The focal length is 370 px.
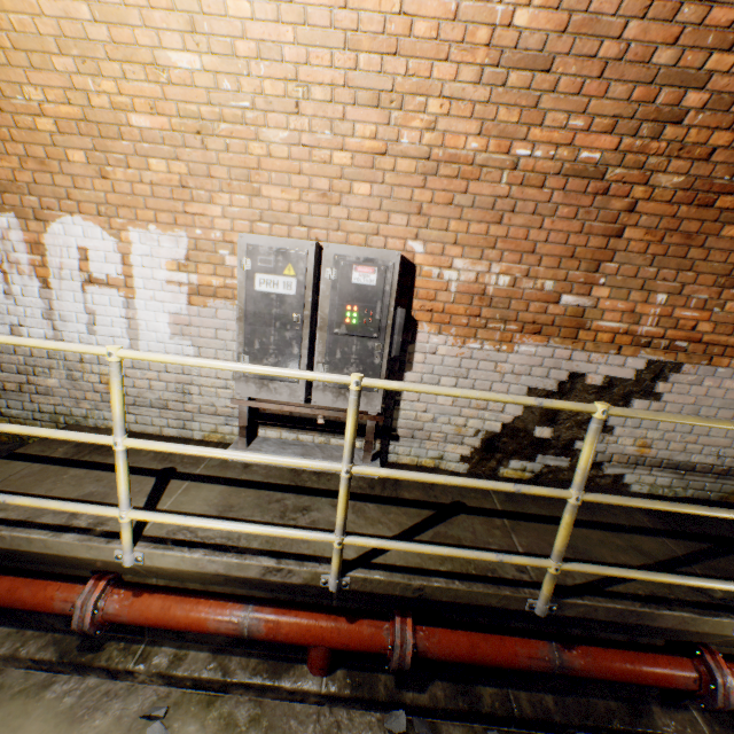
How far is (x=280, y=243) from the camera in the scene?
2.76 metres

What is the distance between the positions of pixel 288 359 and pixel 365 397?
2.30 feet

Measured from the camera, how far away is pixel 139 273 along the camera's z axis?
313 centimetres

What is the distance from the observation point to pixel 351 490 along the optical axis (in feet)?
9.95

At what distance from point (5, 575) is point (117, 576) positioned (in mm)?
711

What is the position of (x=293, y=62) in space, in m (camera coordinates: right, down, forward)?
(-0.47, -1.93, 2.32)

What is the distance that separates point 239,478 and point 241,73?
9.53ft

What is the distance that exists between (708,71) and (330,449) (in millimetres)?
3657

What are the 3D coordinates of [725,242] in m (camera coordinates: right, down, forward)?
(2.75, -0.95, 2.81)

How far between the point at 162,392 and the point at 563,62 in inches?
155

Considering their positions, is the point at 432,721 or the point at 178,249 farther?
the point at 178,249

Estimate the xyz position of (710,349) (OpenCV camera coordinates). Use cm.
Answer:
(293, -15, 313)

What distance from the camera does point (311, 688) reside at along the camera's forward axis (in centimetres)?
237

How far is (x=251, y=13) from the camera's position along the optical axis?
2152 mm

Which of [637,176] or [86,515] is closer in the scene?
[86,515]

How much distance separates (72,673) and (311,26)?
14.2 feet

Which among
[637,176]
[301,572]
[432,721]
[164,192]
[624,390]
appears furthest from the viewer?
[624,390]

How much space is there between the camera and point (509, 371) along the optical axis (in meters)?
3.26

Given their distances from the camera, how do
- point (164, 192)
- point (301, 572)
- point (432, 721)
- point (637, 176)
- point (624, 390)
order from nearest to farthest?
point (301, 572)
point (432, 721)
point (637, 176)
point (164, 192)
point (624, 390)

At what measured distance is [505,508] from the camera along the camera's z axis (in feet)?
9.92

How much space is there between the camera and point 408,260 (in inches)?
118

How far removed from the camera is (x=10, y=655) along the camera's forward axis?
7.80 ft
